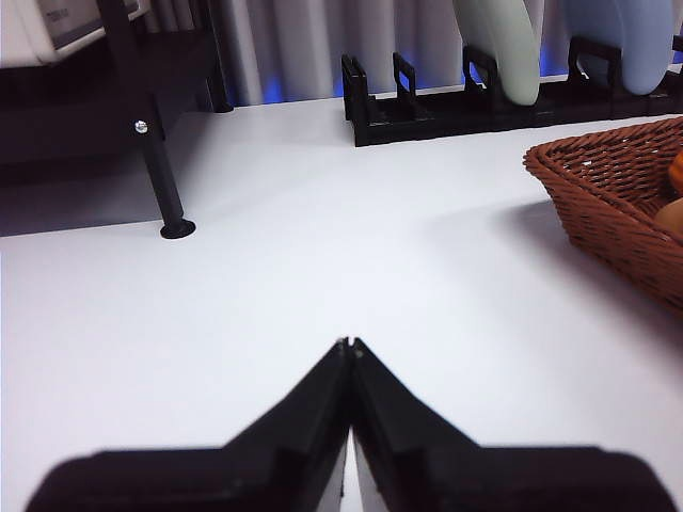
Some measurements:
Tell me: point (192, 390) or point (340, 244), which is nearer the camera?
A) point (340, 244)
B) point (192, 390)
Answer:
B
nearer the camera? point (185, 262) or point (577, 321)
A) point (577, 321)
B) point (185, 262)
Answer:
A
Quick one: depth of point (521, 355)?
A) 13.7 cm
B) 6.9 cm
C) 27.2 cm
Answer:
C
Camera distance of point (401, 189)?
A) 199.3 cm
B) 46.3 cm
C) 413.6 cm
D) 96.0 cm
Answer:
B
